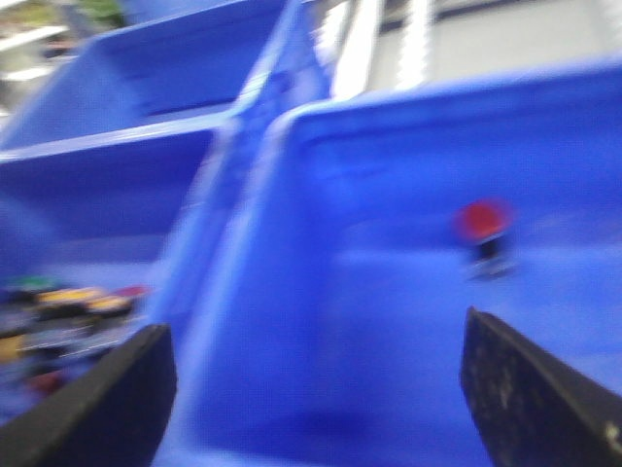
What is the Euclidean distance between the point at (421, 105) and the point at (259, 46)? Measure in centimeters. I get 43 centimeters.
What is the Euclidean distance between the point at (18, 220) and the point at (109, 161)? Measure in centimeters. I get 23 centimeters.
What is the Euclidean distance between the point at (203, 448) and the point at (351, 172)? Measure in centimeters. I get 29 centimeters.
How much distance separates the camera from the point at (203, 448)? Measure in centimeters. 29 centimeters, roughly.
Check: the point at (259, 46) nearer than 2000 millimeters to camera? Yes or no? Yes.
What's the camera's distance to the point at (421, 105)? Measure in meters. Looks like 0.41 meters.
